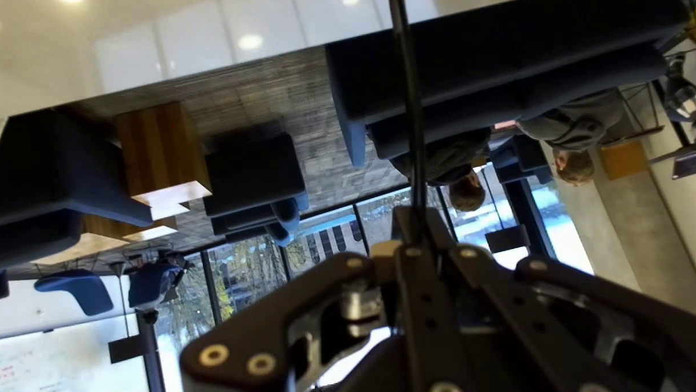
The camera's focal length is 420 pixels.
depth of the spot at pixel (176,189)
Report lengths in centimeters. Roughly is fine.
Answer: I'd estimate 247 centimeters.
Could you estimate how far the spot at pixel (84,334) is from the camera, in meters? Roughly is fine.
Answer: The spot at pixel (84,334) sits about 5.56 meters away.
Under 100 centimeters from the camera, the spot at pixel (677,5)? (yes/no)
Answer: no
